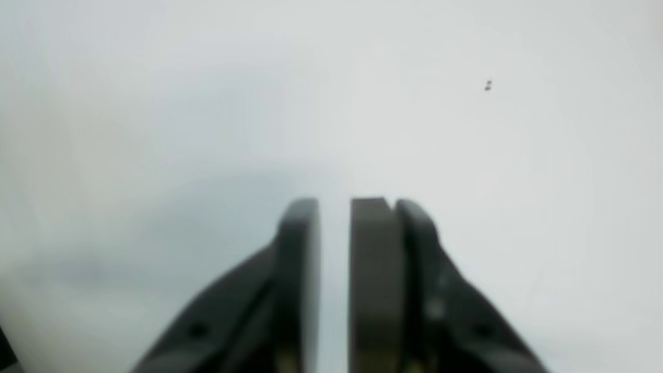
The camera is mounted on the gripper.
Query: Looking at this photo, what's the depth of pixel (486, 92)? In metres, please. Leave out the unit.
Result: 0.173
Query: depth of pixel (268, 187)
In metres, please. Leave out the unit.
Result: 0.248
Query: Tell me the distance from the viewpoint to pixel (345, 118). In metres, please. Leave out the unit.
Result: 0.210
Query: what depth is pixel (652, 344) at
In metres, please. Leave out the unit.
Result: 0.163
